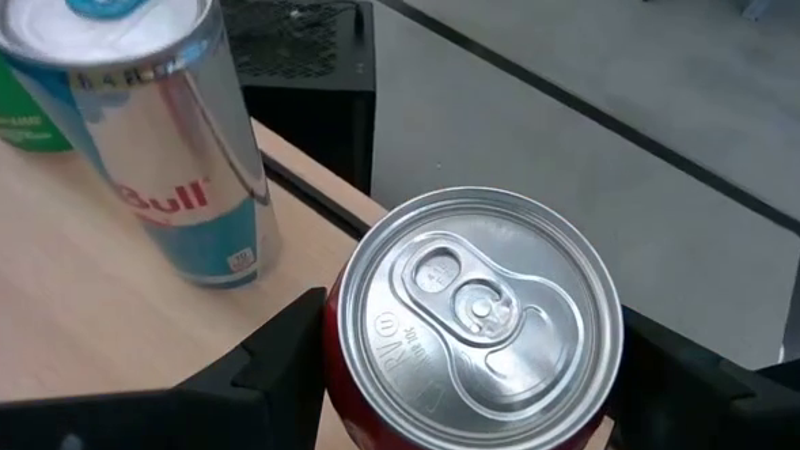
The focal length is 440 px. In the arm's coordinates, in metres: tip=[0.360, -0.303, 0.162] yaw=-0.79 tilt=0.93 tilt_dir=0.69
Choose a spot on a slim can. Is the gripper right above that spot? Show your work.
Slim can: pixel (121, 61)
Spot straight below the gripper: (472, 320)
Error right in the picture ≈ -0.089 m
Error up in the picture ≈ 0.049 m
Picture right, in the arm's axes = (cos(yaw), sin(yaw)) = (cos(-0.79), sin(-0.79)) = (0.704, -0.710)
Picture up, in the arm's axes = (-sin(yaw), cos(yaw)) = (0.710, 0.704)
Move = error right · picture right + error up · picture up = -0.089 · (0.704, -0.710) + 0.049 · (0.710, 0.704) = (-0.028, 0.098) m
New position = tip + move = (0.360, -0.303) + (-0.028, 0.098) = (0.332, -0.205) m
Length of the move = √((-0.028)² + 0.098²) = 0.102 m
Lined up (within 0.02 m)? 0.102 ≥ 0.02, so no
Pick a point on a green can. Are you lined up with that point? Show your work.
Green can: pixel (22, 124)
Spot straight below the gripper: (472, 320)
Error right in the picture ≈ -0.199 m
Error up in the picture ≈ 0.117 m
Picture right, in the arm's axes = (cos(yaw), sin(yaw)) = (cos(-0.79), sin(-0.79)) = (0.704, -0.710)
Picture up, in the arm's axes = (-sin(yaw), cos(yaw)) = (0.710, 0.704)
Move = error right · picture right + error up · picture up = -0.199 · (0.704, -0.710) + 0.117 · (0.710, 0.704) = (-0.057, 0.224) m
New position = tip + move = (0.360, -0.303) + (-0.057, 0.224) = (0.303, -0.079) m
Length of the move = √((-0.057)² + 0.224²) = 0.231 m
Lined up (within 0.02 m)? 0.231 ≥ 0.02, so no
